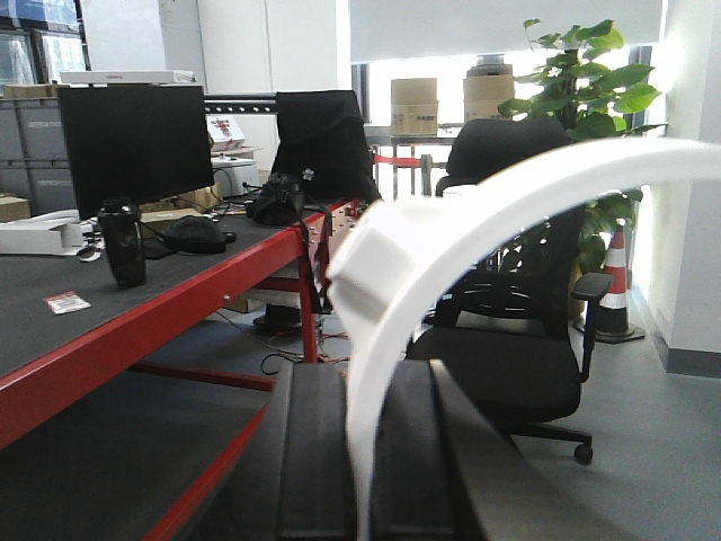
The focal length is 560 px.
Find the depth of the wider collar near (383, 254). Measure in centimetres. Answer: About 8.9 cm
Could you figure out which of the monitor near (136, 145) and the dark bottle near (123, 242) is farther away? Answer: The monitor
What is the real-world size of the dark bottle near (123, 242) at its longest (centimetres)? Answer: About 21.5 cm
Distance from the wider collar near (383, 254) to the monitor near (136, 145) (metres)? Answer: About 1.572 m
